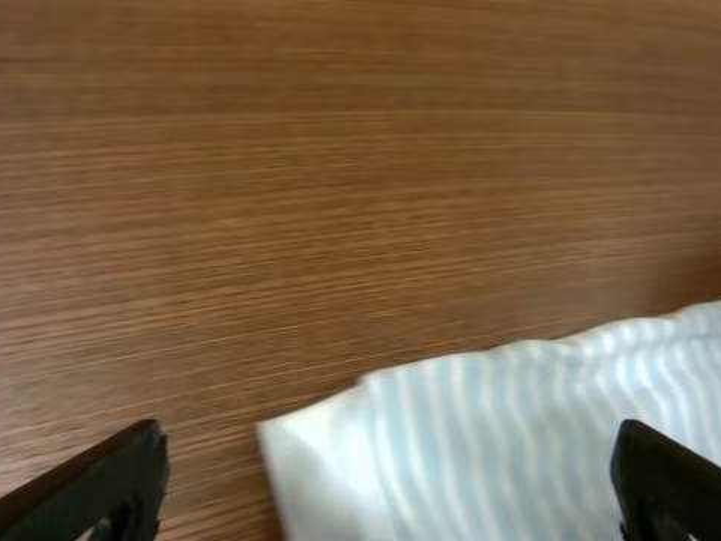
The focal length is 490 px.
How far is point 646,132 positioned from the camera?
239 mm

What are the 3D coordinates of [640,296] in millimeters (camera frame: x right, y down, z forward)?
(119, 11, 199)

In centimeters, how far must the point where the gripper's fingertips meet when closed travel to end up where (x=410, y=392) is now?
7.1

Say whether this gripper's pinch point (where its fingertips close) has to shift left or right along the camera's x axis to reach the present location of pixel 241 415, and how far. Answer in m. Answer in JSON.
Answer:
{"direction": "left", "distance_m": 0.043}

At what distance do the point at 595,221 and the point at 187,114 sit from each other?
176 mm

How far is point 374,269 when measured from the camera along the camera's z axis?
181 mm

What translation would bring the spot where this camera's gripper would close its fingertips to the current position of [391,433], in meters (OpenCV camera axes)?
(0.004, 0.019, 0.064)

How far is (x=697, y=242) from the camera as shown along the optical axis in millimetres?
217

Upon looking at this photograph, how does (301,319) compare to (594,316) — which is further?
(594,316)

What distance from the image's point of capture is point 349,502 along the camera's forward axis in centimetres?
14.9

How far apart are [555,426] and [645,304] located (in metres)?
0.071

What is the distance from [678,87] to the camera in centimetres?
25.8

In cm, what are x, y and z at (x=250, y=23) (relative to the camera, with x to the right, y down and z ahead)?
(-4.8, -10.7, 21.5)

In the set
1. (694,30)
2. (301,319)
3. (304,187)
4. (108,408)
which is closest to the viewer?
(108,408)

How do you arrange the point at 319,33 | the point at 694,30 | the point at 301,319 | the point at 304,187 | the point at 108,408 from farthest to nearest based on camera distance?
the point at 694,30, the point at 319,33, the point at 304,187, the point at 301,319, the point at 108,408

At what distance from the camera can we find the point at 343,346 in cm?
16.8

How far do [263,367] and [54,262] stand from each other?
74 mm

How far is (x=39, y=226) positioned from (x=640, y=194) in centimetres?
24.5

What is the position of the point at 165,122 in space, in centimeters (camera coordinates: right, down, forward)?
(-7.3, -5.6, 18.8)

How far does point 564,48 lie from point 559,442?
201 millimetres

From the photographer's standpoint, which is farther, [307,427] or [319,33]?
[319,33]

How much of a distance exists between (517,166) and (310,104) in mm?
94

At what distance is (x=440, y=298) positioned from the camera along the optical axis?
181 millimetres

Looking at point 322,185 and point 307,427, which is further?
point 322,185

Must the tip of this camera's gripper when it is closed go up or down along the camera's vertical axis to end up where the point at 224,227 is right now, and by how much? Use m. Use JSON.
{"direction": "up", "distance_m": 0.049}

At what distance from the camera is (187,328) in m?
0.161

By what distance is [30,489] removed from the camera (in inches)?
2.71
